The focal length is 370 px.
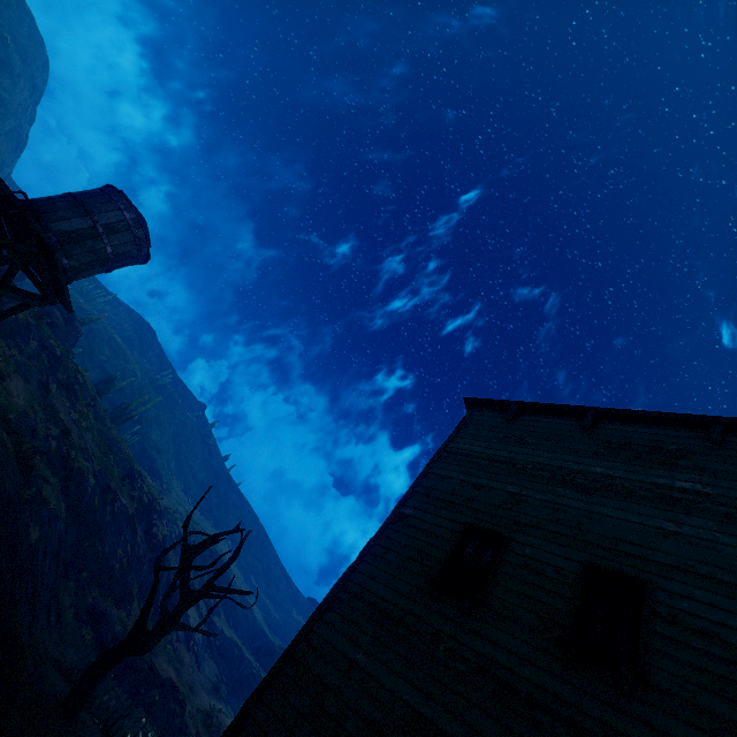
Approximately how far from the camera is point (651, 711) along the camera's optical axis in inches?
161

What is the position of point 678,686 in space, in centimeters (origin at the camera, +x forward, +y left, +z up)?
(419, -353, -362)

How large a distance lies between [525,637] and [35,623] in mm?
15323

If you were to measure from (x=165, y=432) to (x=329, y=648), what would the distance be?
204 ft

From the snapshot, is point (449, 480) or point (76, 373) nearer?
point (449, 480)

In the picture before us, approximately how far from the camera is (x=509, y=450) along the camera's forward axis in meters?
8.53

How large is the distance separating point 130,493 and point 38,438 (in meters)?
9.34

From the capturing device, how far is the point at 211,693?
2800cm

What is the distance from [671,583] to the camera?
5.13 meters

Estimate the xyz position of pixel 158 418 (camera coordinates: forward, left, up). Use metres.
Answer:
(57.62, 32.86, -7.83)

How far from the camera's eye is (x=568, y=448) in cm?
805

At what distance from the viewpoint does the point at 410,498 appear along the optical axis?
817 cm

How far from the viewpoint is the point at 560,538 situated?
6.24 m

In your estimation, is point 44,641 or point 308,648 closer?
point 308,648

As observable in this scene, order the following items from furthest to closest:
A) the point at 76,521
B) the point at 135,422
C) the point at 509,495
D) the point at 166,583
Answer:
1. the point at 135,422
2. the point at 166,583
3. the point at 76,521
4. the point at 509,495

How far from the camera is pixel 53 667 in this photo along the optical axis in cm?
1184

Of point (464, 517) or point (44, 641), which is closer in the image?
point (464, 517)

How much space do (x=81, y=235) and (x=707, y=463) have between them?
16324mm

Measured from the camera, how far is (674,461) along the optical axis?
689 centimetres

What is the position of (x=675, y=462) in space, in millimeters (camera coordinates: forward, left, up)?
(6863, -5716, -1748)

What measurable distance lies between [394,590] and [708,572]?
4.55 m

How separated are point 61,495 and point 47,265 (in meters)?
12.7

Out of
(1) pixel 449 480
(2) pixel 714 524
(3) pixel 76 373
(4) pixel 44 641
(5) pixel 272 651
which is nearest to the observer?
(2) pixel 714 524
